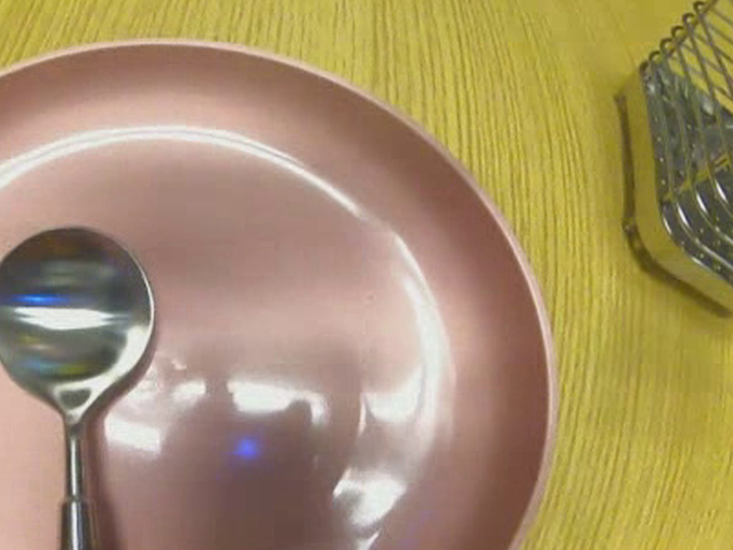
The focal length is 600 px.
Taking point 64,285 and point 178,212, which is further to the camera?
point 178,212

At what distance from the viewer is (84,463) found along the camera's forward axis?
0.12m

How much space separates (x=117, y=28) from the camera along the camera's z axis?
173mm

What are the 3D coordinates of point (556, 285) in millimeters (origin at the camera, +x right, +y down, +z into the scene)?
(60, 2, 179)

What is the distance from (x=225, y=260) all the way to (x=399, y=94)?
0.09m

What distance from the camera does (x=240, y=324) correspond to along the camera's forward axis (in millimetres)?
140

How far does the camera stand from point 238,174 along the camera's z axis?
152mm

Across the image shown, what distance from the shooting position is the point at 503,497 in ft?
0.41

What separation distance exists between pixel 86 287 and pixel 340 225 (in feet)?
0.22

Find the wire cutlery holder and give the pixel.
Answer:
[726, 185]

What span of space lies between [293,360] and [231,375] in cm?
1.5

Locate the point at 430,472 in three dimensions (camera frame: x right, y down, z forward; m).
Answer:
(0.018, 0.051, 0.137)

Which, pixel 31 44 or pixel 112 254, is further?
pixel 31 44

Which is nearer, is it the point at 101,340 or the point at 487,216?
the point at 101,340

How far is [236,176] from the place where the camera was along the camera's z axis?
152 millimetres

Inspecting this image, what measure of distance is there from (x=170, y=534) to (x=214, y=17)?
18.2 cm

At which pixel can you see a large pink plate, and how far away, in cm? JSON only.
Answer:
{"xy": [364, 192], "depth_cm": 15.6}

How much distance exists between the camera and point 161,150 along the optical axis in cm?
14.9

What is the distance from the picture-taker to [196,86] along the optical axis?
0.15 m

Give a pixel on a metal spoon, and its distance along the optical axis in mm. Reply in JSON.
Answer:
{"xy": [70, 324], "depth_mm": 121}
